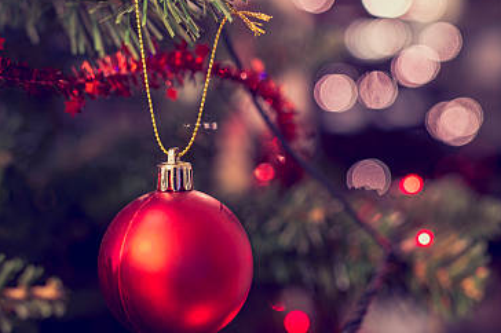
Looking at the gold string loop, how wide is it in cm? 2.2 centimetres.
